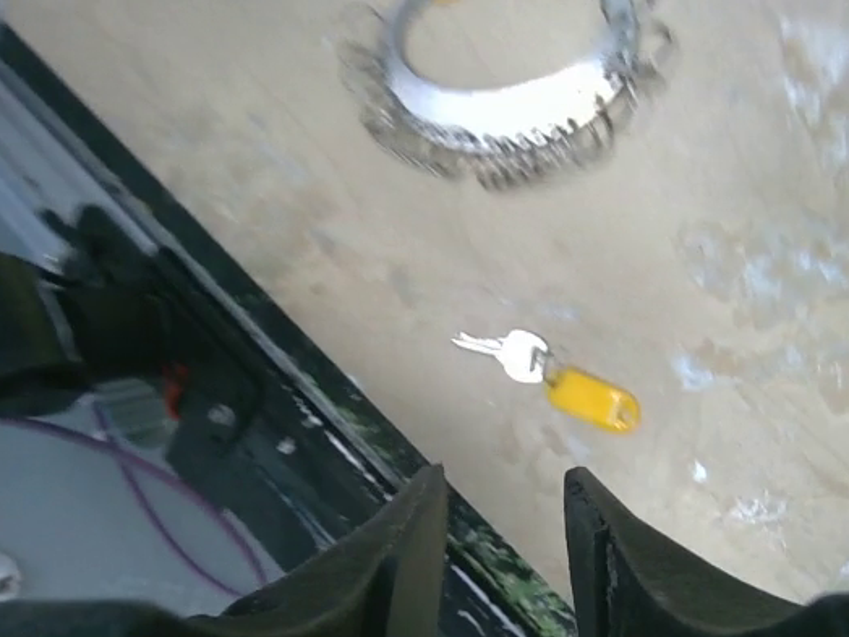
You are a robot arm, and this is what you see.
What's the straight-line gap from fingertip to the yellow-headed key (centimeters)?

17 centimetres

